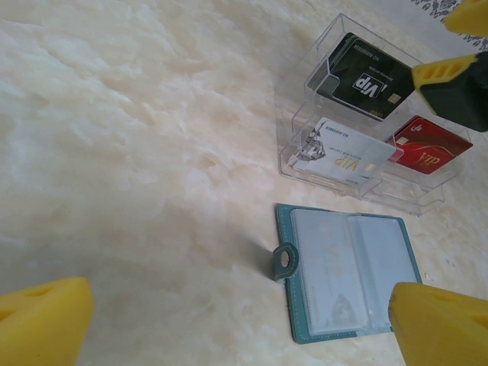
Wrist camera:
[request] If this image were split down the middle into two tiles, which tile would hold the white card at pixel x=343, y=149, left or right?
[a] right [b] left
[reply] [a] right
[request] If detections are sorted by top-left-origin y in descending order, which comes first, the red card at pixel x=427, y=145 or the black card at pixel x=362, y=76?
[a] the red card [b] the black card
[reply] [a] the red card
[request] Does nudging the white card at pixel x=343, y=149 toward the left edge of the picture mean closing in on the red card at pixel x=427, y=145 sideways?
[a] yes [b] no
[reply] [b] no
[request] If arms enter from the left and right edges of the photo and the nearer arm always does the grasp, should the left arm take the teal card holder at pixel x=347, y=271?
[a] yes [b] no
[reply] [b] no
